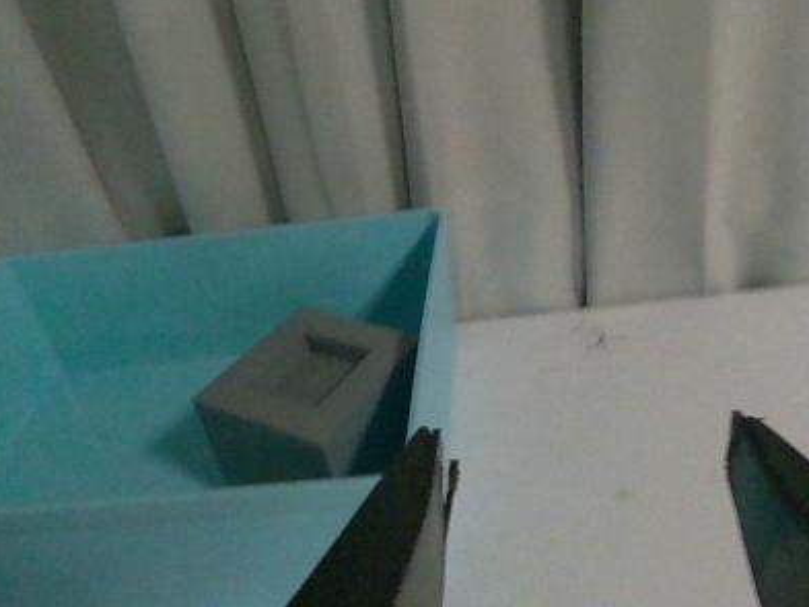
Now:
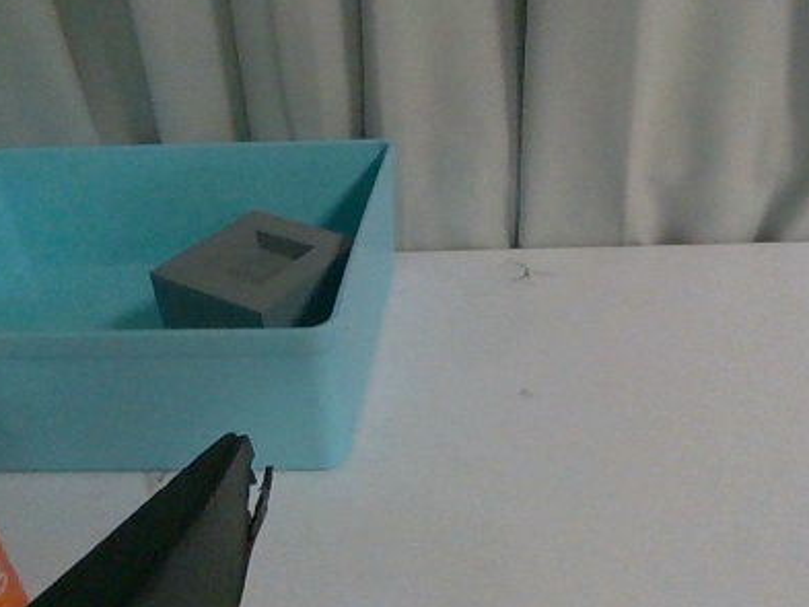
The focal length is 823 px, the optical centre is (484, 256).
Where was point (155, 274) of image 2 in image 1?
[200, 401]
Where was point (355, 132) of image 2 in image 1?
[399, 196]
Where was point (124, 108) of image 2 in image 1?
[150, 199]
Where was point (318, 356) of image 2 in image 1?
hidden
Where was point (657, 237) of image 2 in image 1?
[741, 282]
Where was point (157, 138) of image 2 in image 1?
[188, 227]
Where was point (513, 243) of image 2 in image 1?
[581, 301]
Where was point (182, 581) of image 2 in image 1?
on the gripper
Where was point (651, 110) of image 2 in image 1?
[727, 148]
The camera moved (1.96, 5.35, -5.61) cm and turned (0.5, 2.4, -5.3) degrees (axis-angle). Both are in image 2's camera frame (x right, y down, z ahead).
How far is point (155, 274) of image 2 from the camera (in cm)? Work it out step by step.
In image 1: (200, 401)
Lens distortion: small
Corrected for the turn = (200, 401) rotated by (-0.5, -2.4, 5.3) degrees = (148, 382)
Shift in y = 382 - 274 = 108 px
Pixels from centre = 382 - 256 = 126 px
Depth = (focal length · move down - pixels from centre · move ahead) / shift = (823 · 5.35 - 126 · (-5.61)) / 108 = (4403.05 - (-706.86)) / 108 = 5109.91 / 108 = 47.3 cm
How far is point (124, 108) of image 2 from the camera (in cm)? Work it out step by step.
In image 1: (150, 199)
Lens distortion: small
Corrected for the turn = (150, 199) rotated by (-0.5, -2.4, 5.3) degrees = (116, 173)
Shift in y = 173 - 108 = 65 px
Pixels from centre = 173 - 256 = -83 px
Depth = (focal length · move down - pixels from centre · move ahead) / shift = (823 · 5.35 - (-83) · (-5.61)) / 65 = (4403.05 - 465.63) / 65 = 3937.42 / 65 = 60.6 cm
